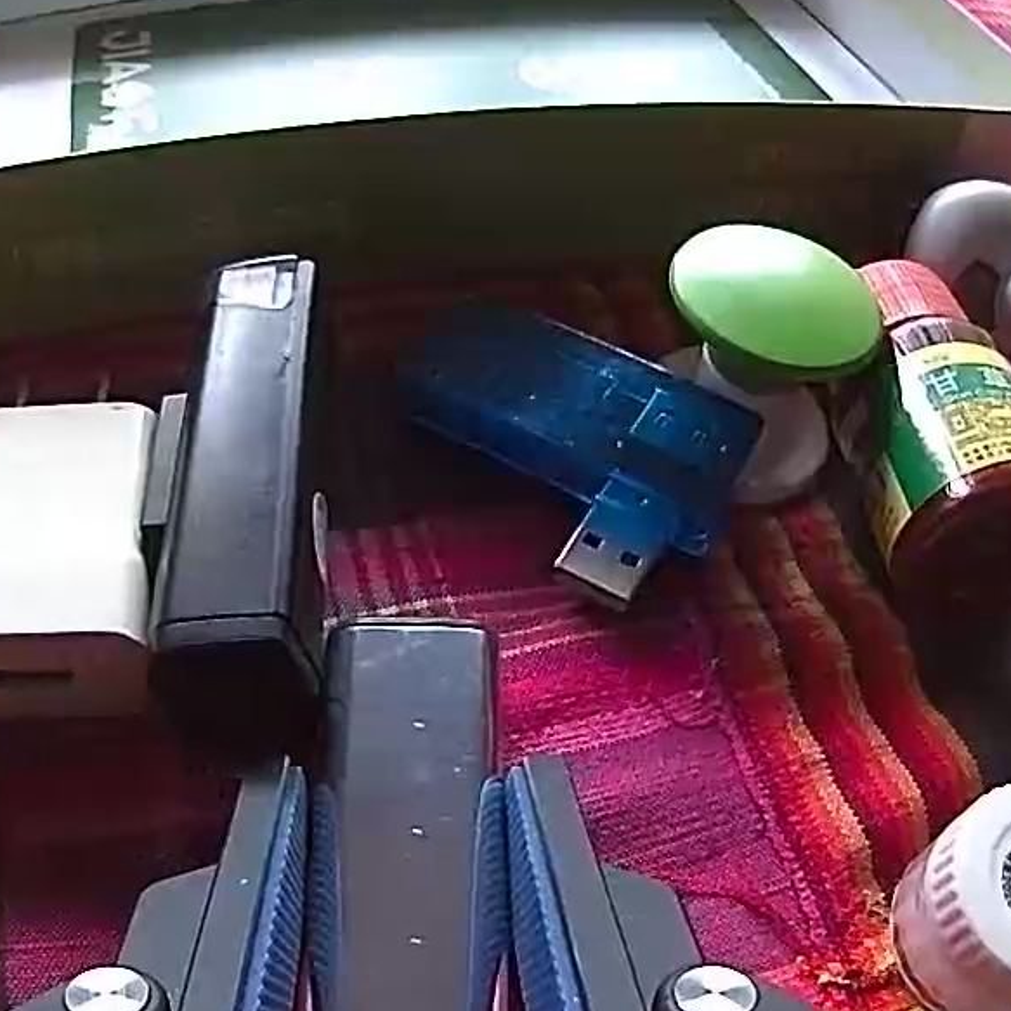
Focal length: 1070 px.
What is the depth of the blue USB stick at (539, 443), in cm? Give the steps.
Real size ≈ 5.2 cm
Edges: (399, 379), (722, 526)
Size in the image = √((722 − 399)² + (526 − 379)²) = 355 px
Depth = focal length × real size ÷ size in the image = 1070 × 5.2 ÷ 355 = 15.7 cm
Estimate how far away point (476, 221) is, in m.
0.181
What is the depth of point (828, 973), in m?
0.115
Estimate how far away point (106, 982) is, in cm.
7.8
